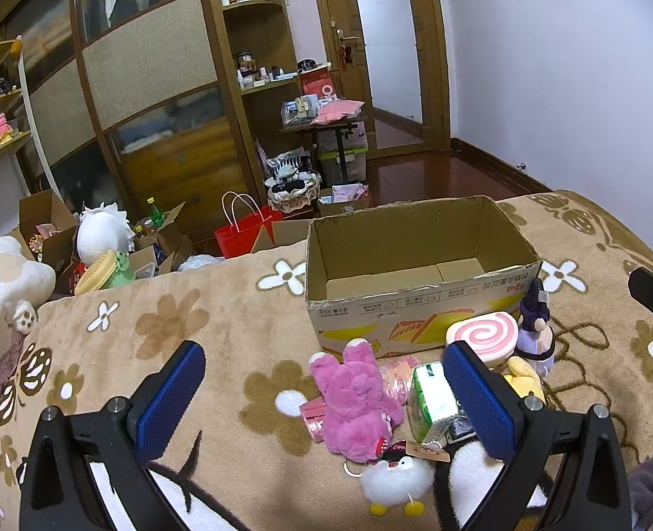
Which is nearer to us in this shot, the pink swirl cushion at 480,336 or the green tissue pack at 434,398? the green tissue pack
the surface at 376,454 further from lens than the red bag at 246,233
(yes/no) no
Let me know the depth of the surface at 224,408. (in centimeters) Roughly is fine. ~28 centimeters
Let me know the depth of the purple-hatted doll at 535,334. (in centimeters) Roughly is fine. ~22 centimeters
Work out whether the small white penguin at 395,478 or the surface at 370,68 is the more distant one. the surface at 370,68
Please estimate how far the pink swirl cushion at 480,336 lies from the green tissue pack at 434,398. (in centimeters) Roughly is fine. ~9 centimeters
